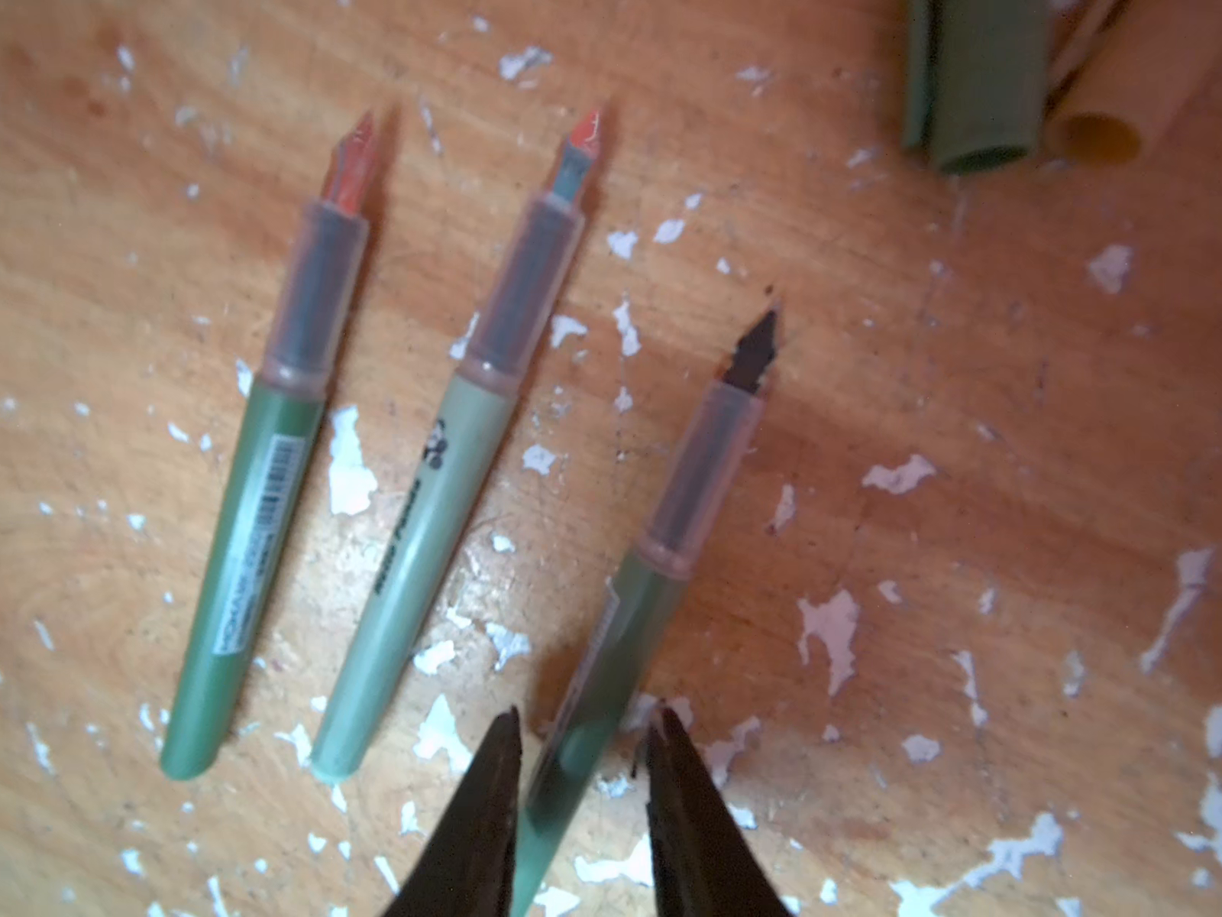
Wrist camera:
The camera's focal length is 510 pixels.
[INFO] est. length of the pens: 131 mm.
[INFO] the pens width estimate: 13 mm.
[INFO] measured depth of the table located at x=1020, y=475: 90 mm.
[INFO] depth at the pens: 96 mm.
